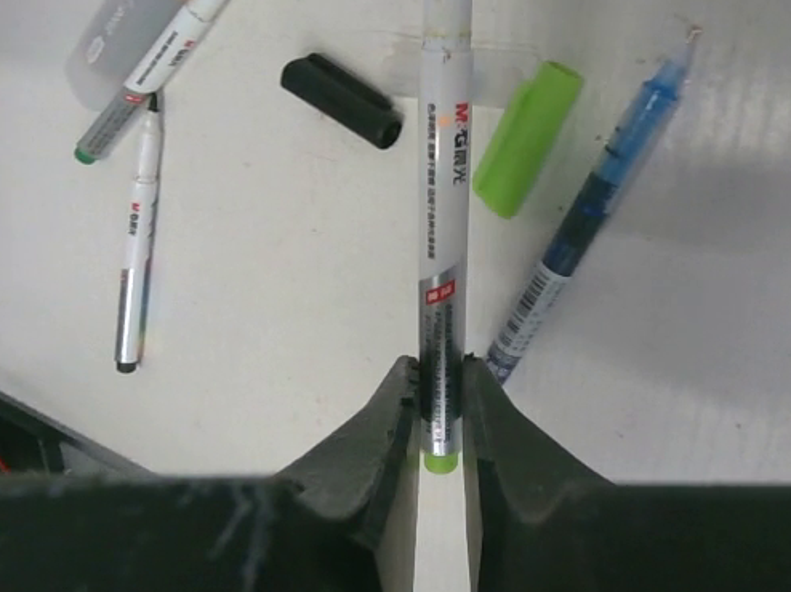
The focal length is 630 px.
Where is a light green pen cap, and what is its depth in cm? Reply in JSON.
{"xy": [540, 104], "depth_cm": 15.6}
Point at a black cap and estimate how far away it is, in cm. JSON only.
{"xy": [313, 77], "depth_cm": 18.8}
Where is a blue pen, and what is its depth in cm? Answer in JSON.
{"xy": [630, 148], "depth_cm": 14.9}
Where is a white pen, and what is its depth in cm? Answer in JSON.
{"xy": [444, 88], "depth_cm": 11.1}
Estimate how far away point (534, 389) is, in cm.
19.0
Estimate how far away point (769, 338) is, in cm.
15.2
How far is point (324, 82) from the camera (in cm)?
18.7
